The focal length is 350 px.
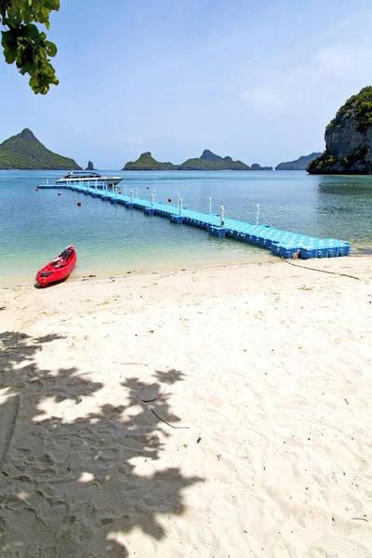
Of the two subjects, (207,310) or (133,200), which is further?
(133,200)

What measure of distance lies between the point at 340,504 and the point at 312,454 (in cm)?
51

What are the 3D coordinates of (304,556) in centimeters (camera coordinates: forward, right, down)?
(232, 79, 186)

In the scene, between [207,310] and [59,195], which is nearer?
[207,310]

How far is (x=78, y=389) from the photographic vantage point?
421 centimetres

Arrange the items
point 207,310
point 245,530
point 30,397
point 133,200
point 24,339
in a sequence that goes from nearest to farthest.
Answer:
point 245,530 → point 30,397 → point 24,339 → point 207,310 → point 133,200

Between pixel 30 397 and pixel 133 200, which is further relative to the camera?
pixel 133 200

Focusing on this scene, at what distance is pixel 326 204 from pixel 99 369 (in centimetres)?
3560

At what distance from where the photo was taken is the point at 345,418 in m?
3.60

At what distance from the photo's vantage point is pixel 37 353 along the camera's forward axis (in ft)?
16.9

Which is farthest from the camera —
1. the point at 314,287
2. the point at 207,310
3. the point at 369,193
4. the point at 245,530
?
the point at 369,193

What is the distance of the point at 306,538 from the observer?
8.00ft

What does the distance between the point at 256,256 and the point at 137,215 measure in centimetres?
1655

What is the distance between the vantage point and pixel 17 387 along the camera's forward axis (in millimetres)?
4254

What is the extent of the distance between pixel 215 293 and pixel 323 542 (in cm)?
670

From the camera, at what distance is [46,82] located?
3186 millimetres

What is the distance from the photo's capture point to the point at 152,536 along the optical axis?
8.04 feet

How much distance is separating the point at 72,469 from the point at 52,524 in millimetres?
510

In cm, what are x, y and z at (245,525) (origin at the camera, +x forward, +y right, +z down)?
(254, 43, 181)

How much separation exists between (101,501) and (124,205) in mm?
35883

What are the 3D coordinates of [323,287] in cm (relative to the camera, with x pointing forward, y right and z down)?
(844, 335, 22)

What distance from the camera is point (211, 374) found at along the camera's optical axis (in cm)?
452

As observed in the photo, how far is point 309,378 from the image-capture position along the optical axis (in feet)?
14.1
